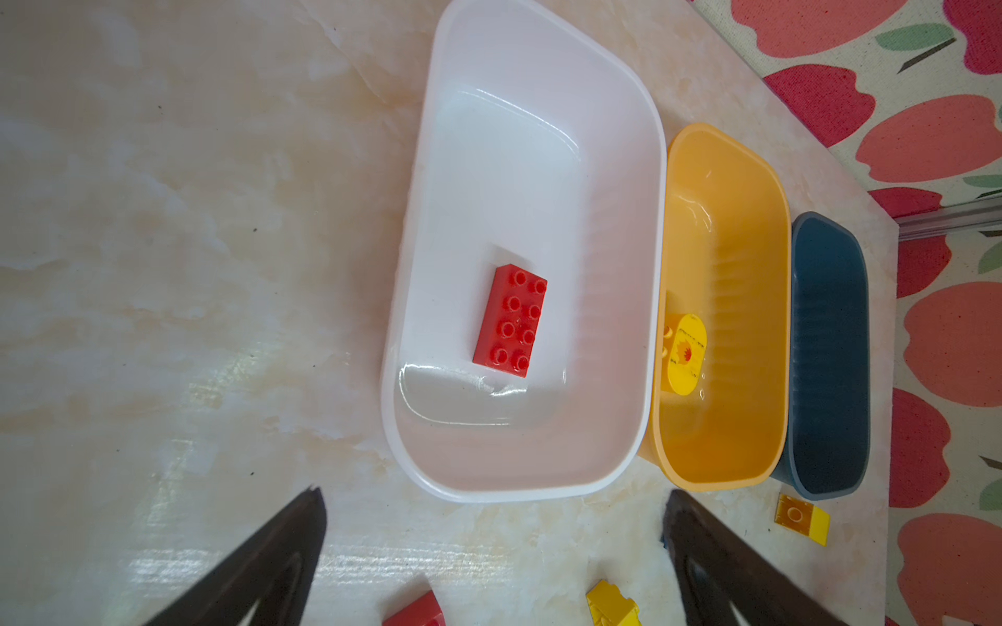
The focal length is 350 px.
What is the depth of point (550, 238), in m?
0.267
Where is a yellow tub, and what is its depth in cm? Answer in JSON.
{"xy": [715, 437], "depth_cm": 31.6}
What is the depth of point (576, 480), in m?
0.193
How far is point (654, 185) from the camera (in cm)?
23.4
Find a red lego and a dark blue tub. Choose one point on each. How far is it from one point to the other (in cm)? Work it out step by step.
Red lego: at (513, 311), depth: about 22.2 cm
Dark blue tub: at (826, 450), depth: about 38.0 cm
Difference in the image plane: about 37.8 cm
Depth difference = 38.0 - 22.2 = 15.8 cm
Straight-line distance = sqrt(difference in the image plane^2 + depth difference^2) = sqrt(37.8^2 + 15.8^2) = 41.0 cm
